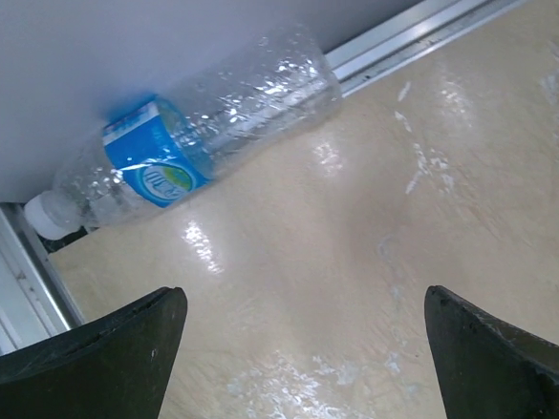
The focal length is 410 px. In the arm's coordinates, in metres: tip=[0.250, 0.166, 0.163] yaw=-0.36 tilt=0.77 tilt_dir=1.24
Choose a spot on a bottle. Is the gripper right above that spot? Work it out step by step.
Bottle: at (195, 130)
Going straight down, the gripper lands at: (319, 245)
Offset right in the picture ≈ -0.071 m
Offset up in the picture ≈ 0.074 m
Picture right, in the arm's axes = (cos(yaw), sin(yaw)) = (cos(-0.36), sin(-0.36)) = (0.936, -0.352)
Picture up, in the arm's axes = (-sin(yaw), cos(yaw)) = (0.352, 0.936)
Move = offset right * picture right + offset up * picture up = -0.071 * (0.936, -0.352) + 0.074 * (0.352, 0.936) = (-0.040, 0.094) m
Goal = tip + move = (0.250, 0.166) + (-0.040, 0.094) = (0.210, 0.260) m
Length of the move = sqrt((-0.040)^2 + 0.094^2) = 0.102 m
Lined up (within 0.02 m)? 0.102 >= 0.02, so no
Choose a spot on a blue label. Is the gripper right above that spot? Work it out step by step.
Blue label: at (159, 173)
Going straight down, the gripper lands at: (319, 245)
Offset right in the picture ≈ -0.095 m
Offset up in the picture ≈ 0.049 m
Picture right, in the arm's axes = (cos(yaw), sin(yaw)) = (cos(-0.36), sin(-0.36)) = (0.936, -0.352)
Picture up, in the arm's axes = (-sin(yaw), cos(yaw)) = (0.352, 0.936)
Move = offset right * picture right + offset up * picture up = -0.095 * (0.936, -0.352) + 0.049 * (0.352, 0.936) = (-0.072, 0.079) m
Goal = tip + move = (0.250, 0.166) + (-0.072, 0.079) = (0.178, 0.245) m
Length of the move = sqrt((-0.072)^2 + 0.079^2) = 0.107 m
Lined up (within 0.02 m)? 0.107 >= 0.02, so no
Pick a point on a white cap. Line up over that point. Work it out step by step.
White cap: at (49, 228)
Going straight down, the gripper lands at: (319, 245)
Offset right in the picture ≈ -0.176 m
Offset up in the picture ≈ 0.014 m
Picture right, in the arm's axes = (cos(yaw), sin(yaw)) = (cos(-0.36), sin(-0.36)) = (0.936, -0.352)
Picture up, in the arm's axes = (-sin(yaw), cos(yaw)) = (0.352, 0.936)
Move = offset right * picture right + offset up * picture up = -0.176 * (0.936, -0.352) + 0.014 * (0.352, 0.936) = (-0.160, 0.075) m
Goal = tip + move = (0.250, 0.166) + (-0.160, 0.075) = (0.090, 0.241) m
Length of the move = sqrt((-0.160)^2 + 0.075^2) = 0.177 m
Already lined up (within 0.02 m)? 0.177 >= 0.02, so no
